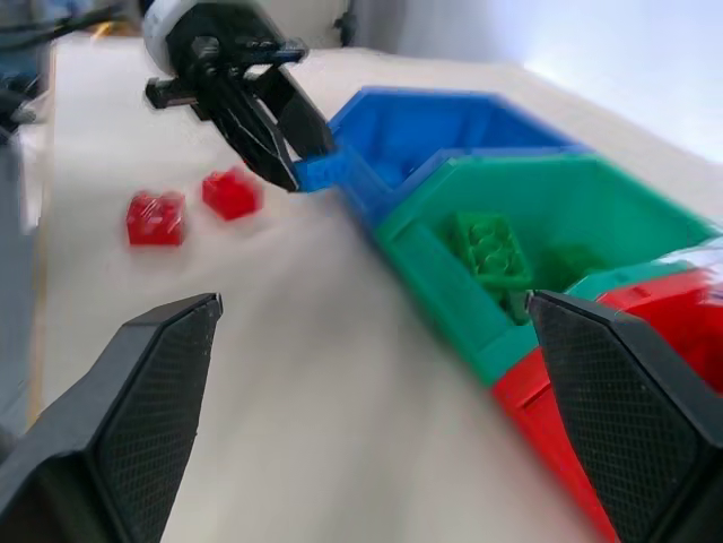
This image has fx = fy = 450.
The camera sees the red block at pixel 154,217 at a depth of 27 centimetres.
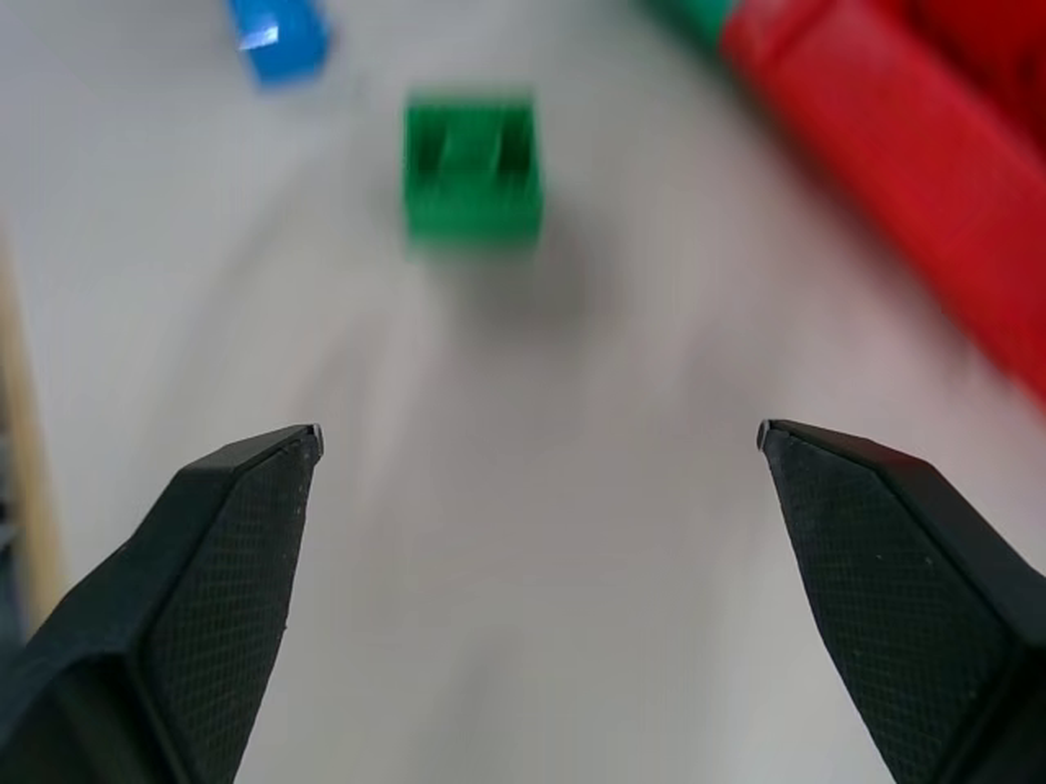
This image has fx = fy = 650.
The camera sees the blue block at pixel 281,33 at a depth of 18 centimetres.
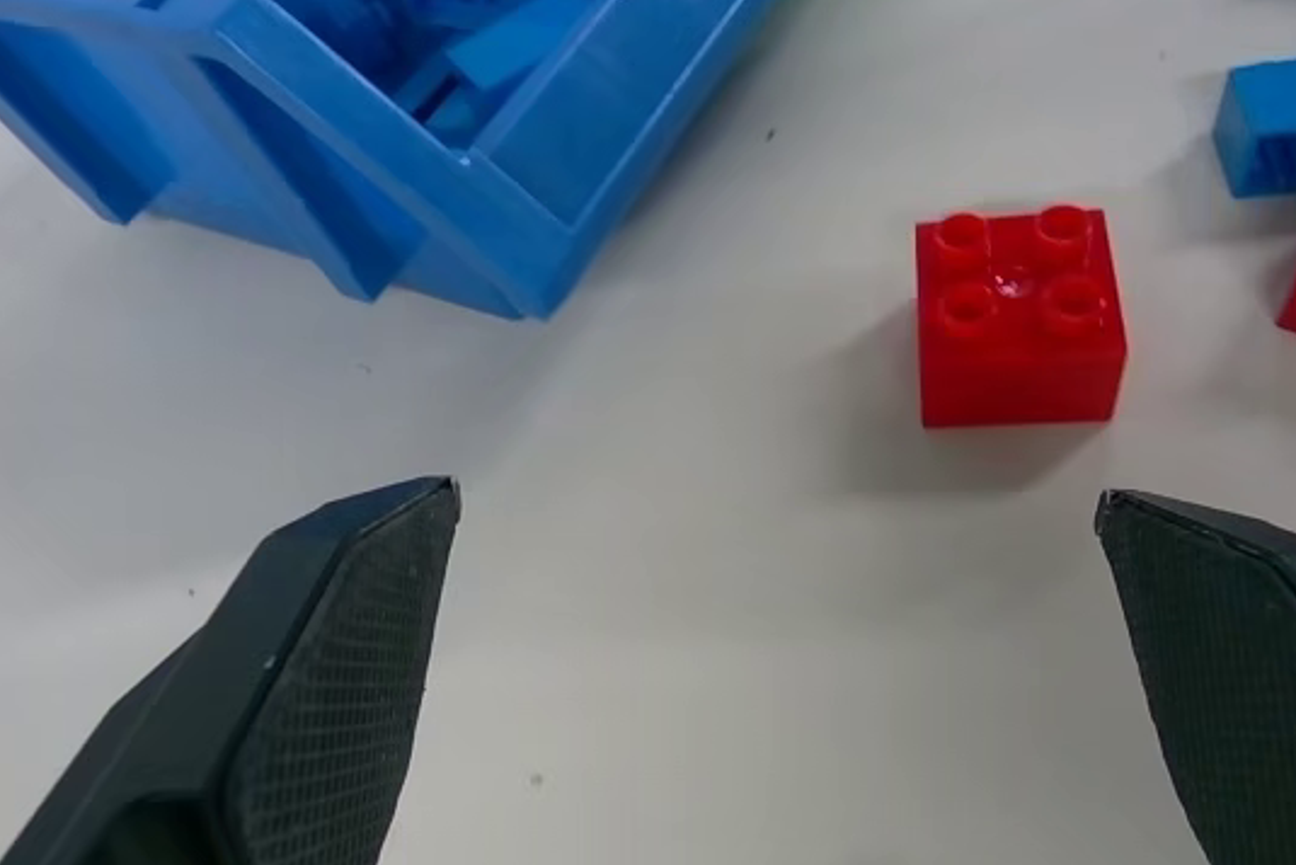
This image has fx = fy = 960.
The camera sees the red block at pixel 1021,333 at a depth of 15 centimetres.
